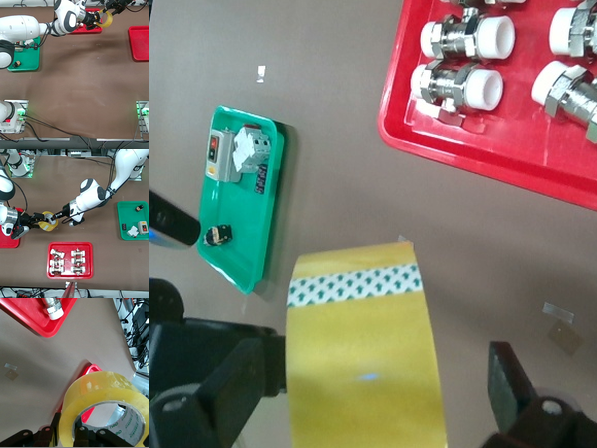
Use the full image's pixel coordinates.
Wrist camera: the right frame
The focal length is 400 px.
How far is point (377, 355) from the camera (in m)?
0.152
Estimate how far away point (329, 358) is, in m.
0.152
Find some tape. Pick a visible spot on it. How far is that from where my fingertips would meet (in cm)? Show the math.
Where the fingertips would meet: pixel (380, 352), depth: about 16.4 cm
Tape: pixel (365, 370), depth: about 14.9 cm
Ahead = object depth - fingertip depth = 14.9 - 16.4 = -1.5 cm
Right of the fingertips: about -0.5 cm
Down from the fingertips: about 0.2 cm
Distance = sqrt(ahead^2 + right^2 + down^2) = sqrt((-1.5)^2 + (-0.5)^2 + 0.2^2) = 1.6 cm
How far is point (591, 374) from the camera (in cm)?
37.9
